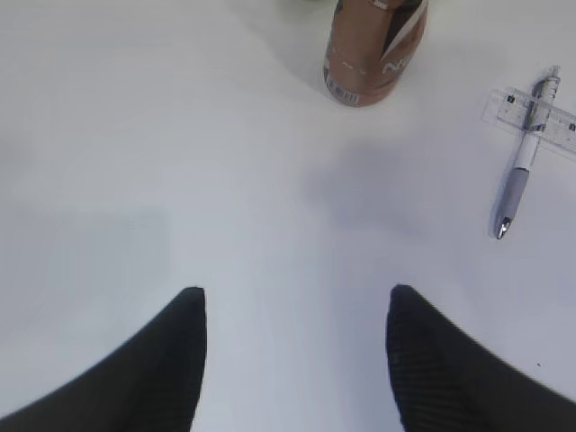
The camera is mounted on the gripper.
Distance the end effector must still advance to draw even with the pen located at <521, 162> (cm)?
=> 22.0 centimeters.
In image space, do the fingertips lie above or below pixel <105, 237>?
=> Below.
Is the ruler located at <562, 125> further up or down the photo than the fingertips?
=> Up.
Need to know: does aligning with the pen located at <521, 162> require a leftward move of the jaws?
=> No.
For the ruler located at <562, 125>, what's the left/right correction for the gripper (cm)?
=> Right: 20.8 centimeters.
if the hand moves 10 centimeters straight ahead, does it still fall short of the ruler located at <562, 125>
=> Yes.
